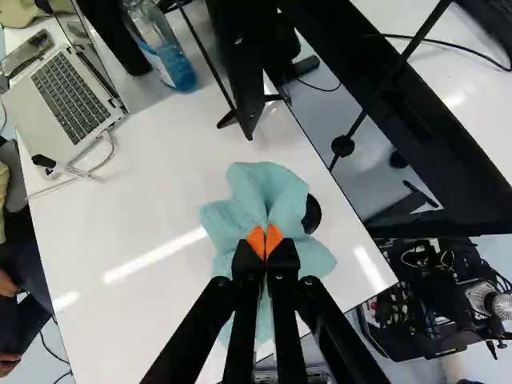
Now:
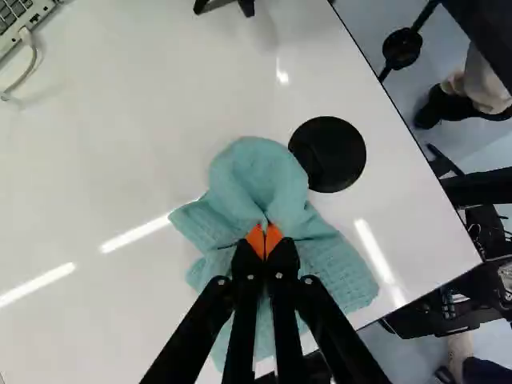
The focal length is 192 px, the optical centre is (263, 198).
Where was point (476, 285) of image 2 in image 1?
[451, 307]
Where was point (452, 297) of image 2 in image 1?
[435, 319]
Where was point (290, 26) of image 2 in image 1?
[274, 136]
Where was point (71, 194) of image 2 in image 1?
[137, 240]
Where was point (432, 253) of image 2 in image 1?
[365, 276]
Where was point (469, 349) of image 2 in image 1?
[461, 371]
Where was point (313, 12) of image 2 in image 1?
[288, 127]
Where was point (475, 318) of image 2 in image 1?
[460, 340]
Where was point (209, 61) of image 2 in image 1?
[226, 157]
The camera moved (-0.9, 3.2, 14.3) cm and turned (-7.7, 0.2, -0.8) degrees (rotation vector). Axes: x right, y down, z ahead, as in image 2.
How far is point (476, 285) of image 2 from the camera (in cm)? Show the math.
In image 1: (451, 307)
Lens distortion: too large to triangulate
Estimated depth ≈ 63.8 cm
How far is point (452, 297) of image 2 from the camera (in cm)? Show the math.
In image 1: (435, 319)
Lens distortion: too large to triangulate
Estimated depth ≈ 75.2 cm
